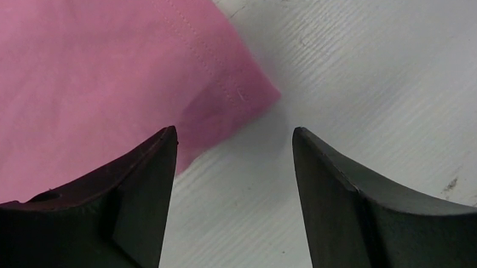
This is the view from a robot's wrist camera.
how far the pink cloth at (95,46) from gripper fingers
Report lengths in cm. 7.4
